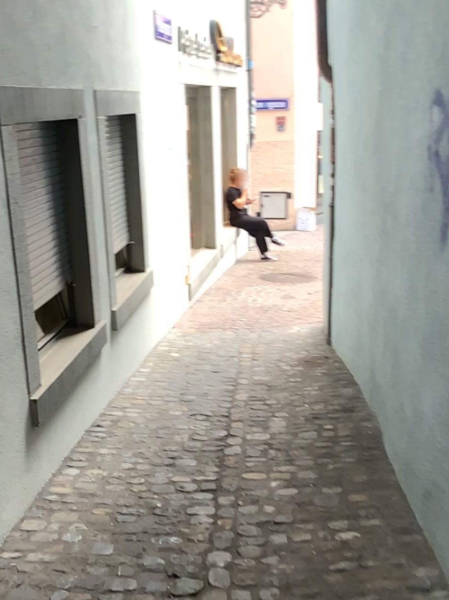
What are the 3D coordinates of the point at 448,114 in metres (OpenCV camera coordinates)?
(0.79, -0.65, 2.61)

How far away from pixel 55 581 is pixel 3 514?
15.5 inches

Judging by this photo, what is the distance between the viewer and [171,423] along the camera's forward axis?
170 inches

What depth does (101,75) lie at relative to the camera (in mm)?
4428

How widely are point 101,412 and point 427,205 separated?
2372 millimetres

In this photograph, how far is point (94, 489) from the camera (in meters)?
3.45

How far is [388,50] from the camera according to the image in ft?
11.8

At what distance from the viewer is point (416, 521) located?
9.94 feet

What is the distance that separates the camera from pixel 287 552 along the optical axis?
288 centimetres

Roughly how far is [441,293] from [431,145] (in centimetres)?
57

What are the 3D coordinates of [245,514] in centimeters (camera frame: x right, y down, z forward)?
(9, 93, 320)

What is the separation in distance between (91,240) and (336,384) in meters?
1.88

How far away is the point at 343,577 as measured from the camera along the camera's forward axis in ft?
8.85

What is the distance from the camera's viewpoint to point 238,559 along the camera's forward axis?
9.34 ft

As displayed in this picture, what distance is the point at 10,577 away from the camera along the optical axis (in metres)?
2.73

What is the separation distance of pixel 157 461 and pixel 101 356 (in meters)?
0.92

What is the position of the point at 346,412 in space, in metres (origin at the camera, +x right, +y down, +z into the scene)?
(0.73, 0.67, 4.41)
